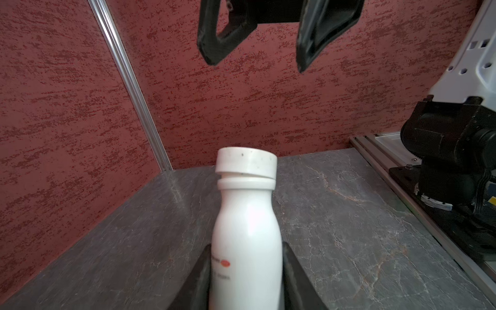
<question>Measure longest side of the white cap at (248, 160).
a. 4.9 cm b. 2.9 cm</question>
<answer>b. 2.9 cm</answer>
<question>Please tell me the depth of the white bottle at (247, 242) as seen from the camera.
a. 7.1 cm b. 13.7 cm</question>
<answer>a. 7.1 cm</answer>
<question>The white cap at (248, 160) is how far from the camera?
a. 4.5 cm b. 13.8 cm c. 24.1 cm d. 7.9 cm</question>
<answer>d. 7.9 cm</answer>
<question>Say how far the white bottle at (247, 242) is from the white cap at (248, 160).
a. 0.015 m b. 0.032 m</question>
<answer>b. 0.032 m</answer>
